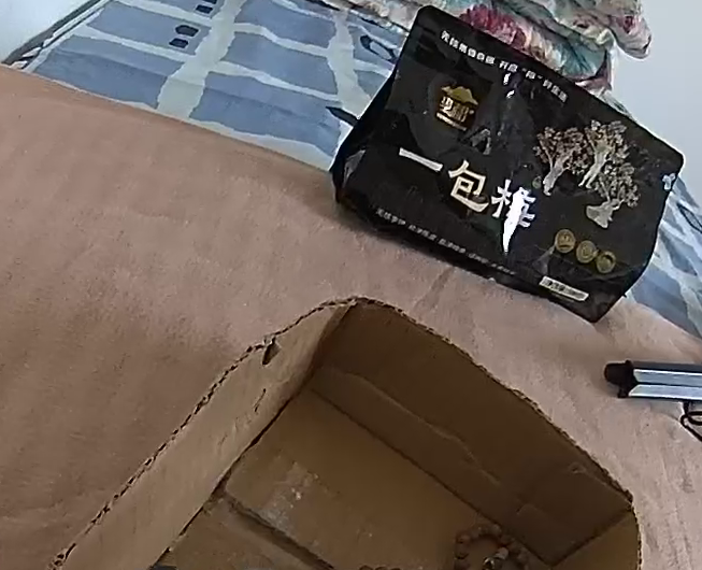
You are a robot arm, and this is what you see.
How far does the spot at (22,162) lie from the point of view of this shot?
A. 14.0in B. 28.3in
A

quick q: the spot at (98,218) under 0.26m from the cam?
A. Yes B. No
B

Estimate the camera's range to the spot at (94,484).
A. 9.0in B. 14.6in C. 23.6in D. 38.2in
A

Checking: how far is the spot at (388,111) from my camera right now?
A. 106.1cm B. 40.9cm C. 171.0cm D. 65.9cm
B

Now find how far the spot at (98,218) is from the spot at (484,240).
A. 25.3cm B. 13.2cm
A

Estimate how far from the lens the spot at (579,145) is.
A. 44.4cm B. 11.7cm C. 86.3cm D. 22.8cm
A

